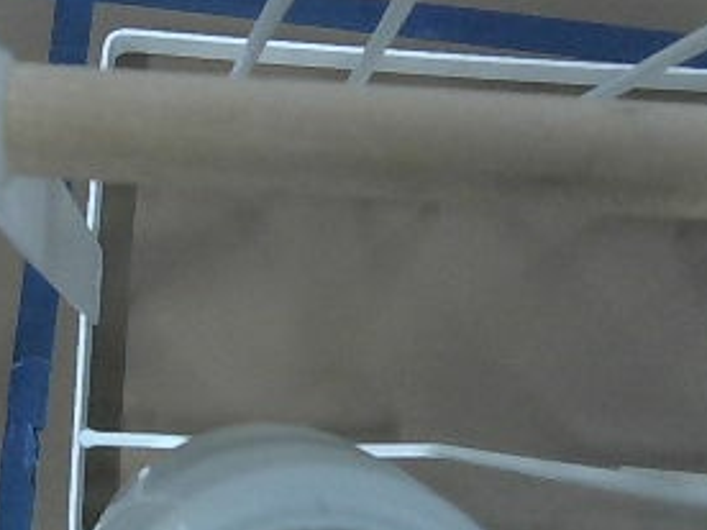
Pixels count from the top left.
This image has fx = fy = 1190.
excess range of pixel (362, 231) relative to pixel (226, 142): 175 mm
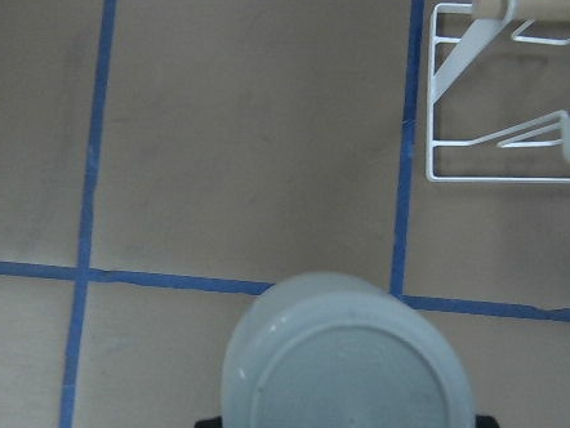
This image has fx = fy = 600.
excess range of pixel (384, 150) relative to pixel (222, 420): 312 mm
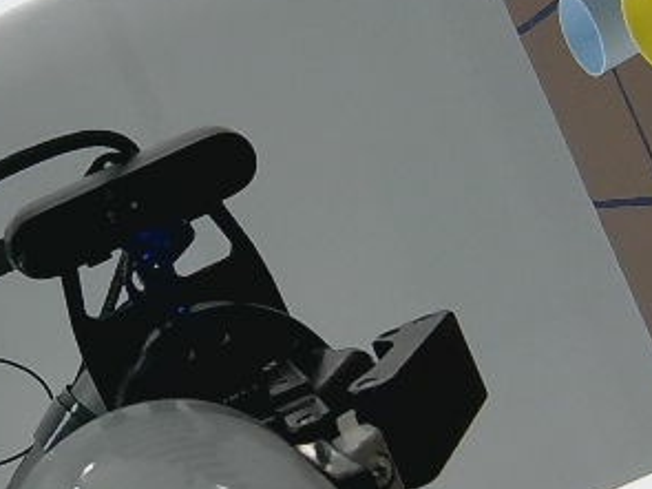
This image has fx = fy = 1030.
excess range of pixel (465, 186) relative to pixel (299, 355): 2191 mm
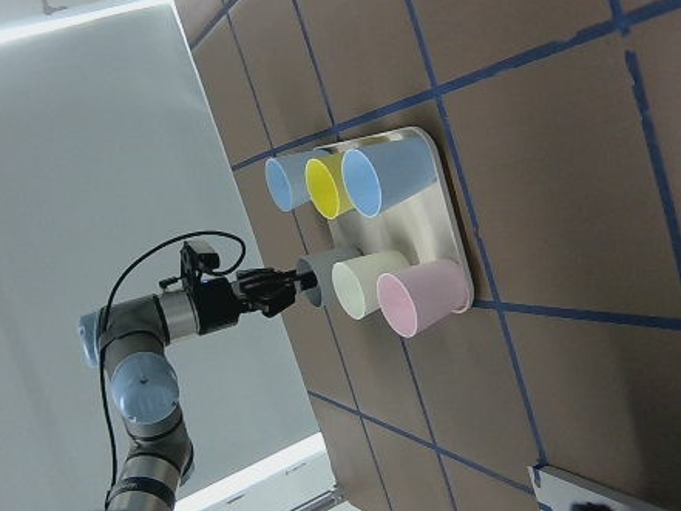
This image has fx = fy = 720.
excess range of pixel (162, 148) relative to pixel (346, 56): 1295 mm
